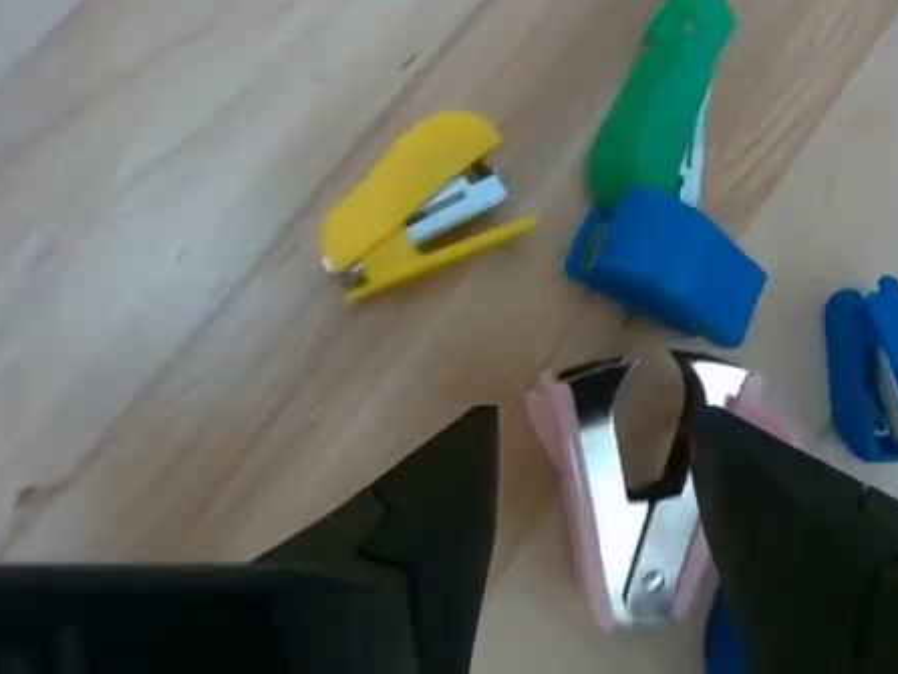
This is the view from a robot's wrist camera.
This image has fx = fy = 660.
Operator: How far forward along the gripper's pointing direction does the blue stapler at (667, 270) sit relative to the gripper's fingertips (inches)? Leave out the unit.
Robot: 0.8
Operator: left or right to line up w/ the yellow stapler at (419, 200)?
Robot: left
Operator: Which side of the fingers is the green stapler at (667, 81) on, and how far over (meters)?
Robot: 0.016 right
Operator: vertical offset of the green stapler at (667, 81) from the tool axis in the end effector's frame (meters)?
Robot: 0.055 up
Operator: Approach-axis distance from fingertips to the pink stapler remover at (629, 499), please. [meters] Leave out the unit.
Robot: 0.010
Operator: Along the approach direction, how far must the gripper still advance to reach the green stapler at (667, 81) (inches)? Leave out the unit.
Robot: 1.8
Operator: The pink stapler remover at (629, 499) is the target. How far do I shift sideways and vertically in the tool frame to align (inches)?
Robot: 0.3 right; 0.8 down
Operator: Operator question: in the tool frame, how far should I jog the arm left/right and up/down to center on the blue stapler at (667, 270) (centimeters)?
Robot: 1.3 right; 2.2 up
